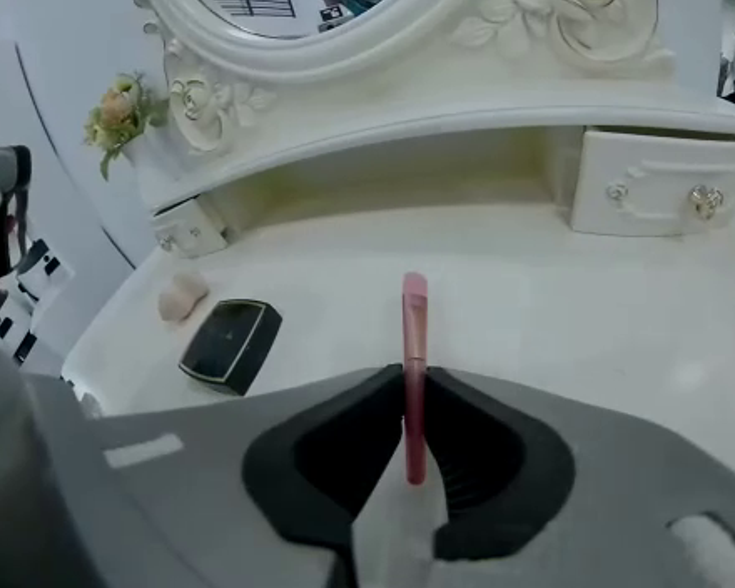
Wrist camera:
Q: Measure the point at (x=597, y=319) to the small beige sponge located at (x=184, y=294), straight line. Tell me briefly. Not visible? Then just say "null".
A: My estimate is 13.1 in.
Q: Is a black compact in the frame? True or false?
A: True
